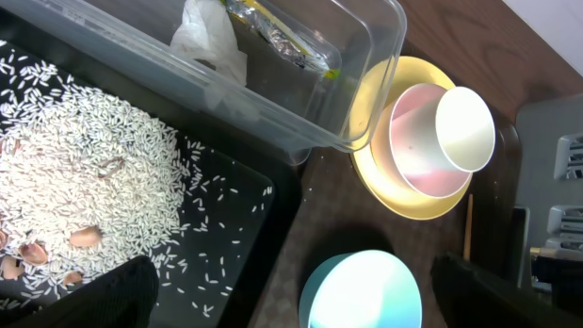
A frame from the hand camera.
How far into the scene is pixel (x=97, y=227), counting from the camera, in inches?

9.1 in

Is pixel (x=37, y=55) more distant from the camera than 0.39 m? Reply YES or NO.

NO

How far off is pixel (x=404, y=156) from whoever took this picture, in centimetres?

29.8 cm

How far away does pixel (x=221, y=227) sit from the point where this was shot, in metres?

0.269 m

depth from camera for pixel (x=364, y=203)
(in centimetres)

32.9 cm

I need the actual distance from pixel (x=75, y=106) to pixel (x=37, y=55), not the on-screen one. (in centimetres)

4.5 cm

